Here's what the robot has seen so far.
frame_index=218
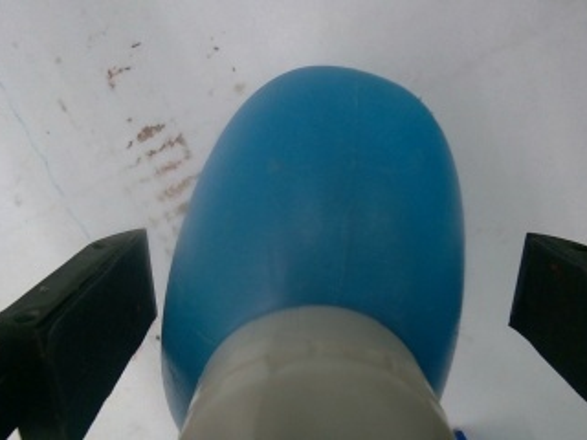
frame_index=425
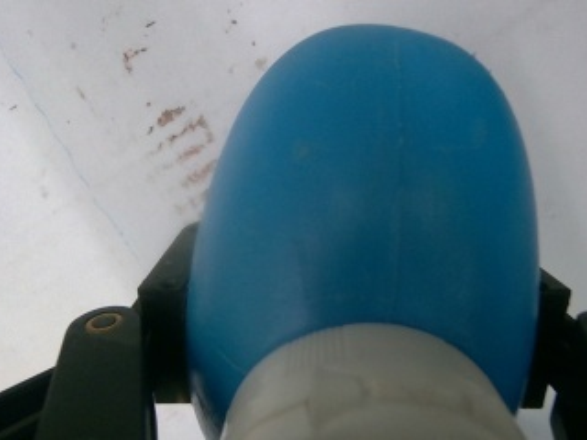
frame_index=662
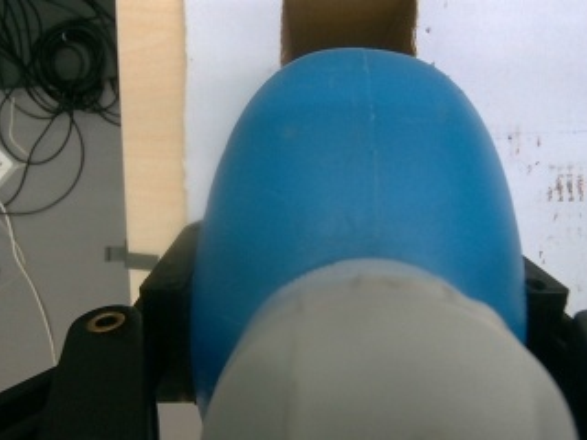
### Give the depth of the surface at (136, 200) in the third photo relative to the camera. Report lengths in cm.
49.6 cm

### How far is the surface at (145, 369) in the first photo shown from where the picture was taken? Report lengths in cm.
24.5 cm

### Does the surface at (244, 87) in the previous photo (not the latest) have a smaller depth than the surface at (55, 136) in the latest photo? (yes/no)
yes

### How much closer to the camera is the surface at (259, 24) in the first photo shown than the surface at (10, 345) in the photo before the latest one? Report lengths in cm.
4.0 cm

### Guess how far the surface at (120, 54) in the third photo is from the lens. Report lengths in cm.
47.6 cm

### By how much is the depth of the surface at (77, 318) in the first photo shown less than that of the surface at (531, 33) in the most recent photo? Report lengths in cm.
35.6 cm

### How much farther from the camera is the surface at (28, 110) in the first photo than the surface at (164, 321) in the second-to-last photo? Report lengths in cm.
12.8 cm

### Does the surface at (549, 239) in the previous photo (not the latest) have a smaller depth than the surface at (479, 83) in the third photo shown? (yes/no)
yes

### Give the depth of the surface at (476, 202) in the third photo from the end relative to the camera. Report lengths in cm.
23.1 cm

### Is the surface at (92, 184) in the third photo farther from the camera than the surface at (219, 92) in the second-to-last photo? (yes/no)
yes

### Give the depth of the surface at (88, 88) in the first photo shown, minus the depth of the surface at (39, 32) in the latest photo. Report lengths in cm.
-93.5 cm

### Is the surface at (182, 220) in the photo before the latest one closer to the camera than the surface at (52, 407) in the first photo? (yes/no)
no

